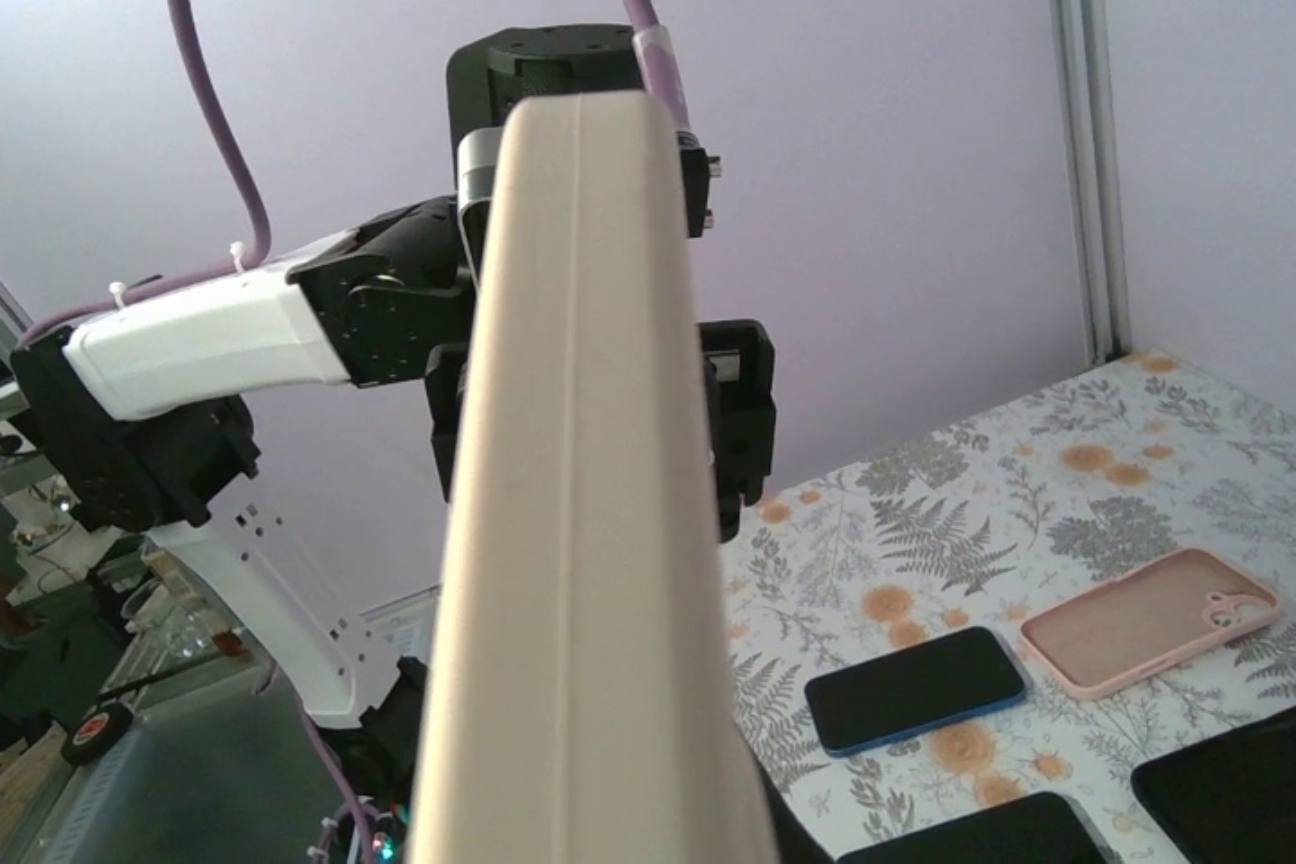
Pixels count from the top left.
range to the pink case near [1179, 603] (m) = 0.54
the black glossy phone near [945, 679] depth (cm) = 56
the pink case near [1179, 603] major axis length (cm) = 16
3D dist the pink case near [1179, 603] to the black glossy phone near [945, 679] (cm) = 17
